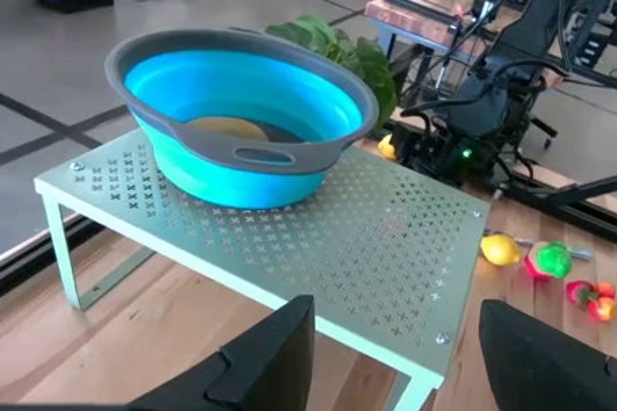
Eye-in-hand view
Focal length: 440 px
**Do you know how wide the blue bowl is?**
16.2 cm

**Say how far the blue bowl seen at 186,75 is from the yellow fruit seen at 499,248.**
43.7 cm

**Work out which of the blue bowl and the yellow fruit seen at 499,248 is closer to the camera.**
the blue bowl

